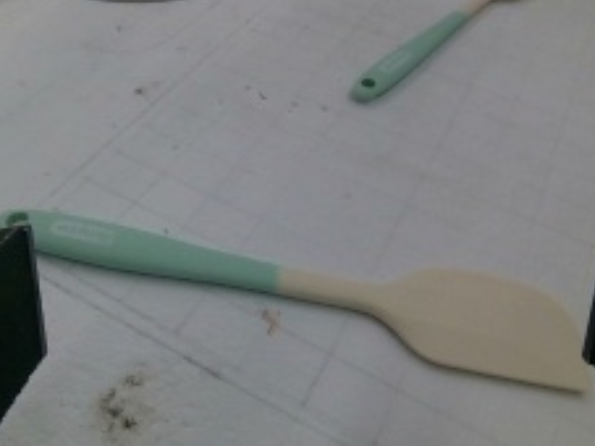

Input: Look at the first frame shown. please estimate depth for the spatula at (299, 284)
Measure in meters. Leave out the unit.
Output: 0.20
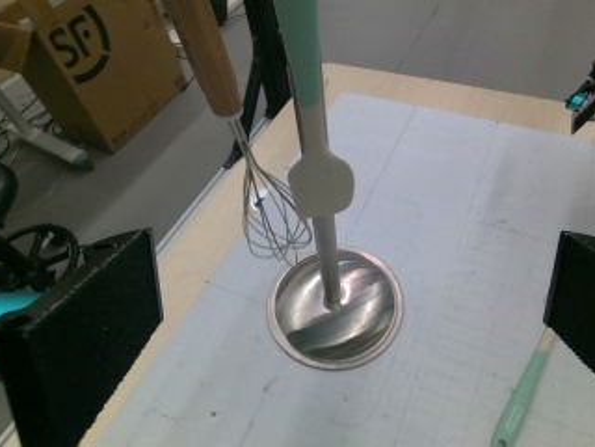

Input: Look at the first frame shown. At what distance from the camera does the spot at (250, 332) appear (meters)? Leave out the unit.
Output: 0.19
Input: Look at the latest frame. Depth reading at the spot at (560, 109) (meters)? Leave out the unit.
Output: 0.60
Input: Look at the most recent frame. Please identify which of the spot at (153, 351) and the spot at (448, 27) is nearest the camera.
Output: spot at (153, 351)
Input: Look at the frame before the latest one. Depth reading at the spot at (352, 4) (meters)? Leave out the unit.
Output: 0.34
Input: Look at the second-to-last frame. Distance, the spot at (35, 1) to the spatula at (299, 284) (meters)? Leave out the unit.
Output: 0.24
